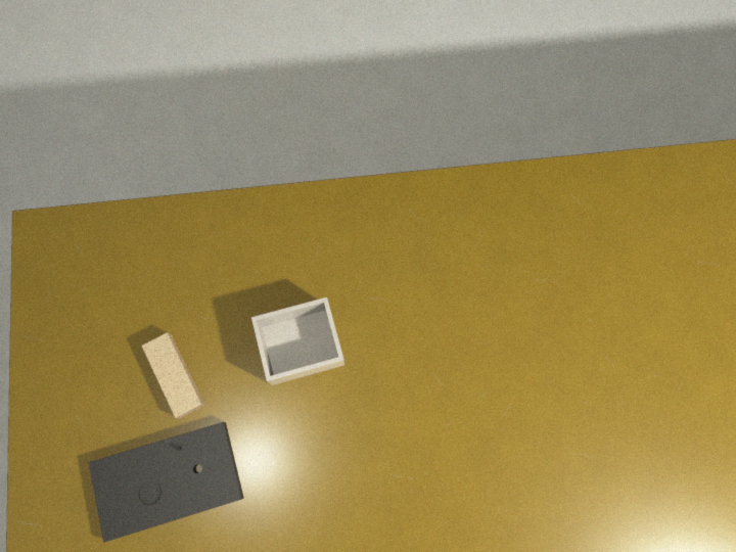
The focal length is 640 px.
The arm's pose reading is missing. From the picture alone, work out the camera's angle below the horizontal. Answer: 76°.
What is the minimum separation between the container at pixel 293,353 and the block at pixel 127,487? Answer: 0.09 meters.
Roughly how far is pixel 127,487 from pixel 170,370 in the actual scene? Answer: 0.18 meters.
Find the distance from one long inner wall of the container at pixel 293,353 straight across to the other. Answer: 0.09 meters.
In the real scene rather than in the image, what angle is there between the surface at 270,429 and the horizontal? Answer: 0°.
